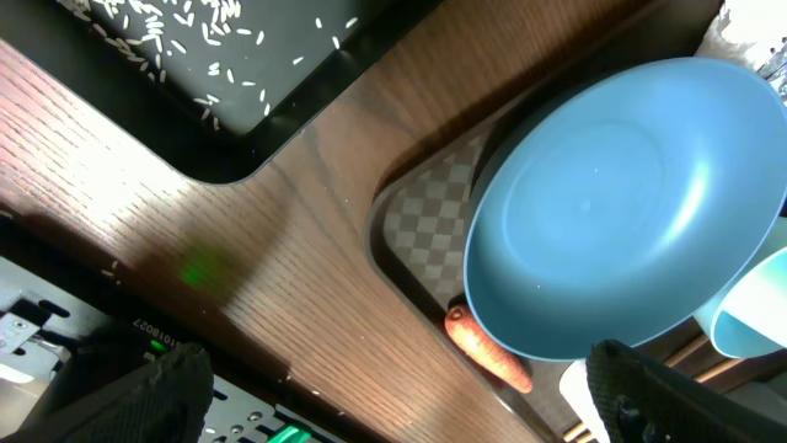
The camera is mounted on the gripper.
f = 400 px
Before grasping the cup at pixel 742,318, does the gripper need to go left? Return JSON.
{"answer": false}
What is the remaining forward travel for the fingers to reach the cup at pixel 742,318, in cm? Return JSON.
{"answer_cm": 16.6}
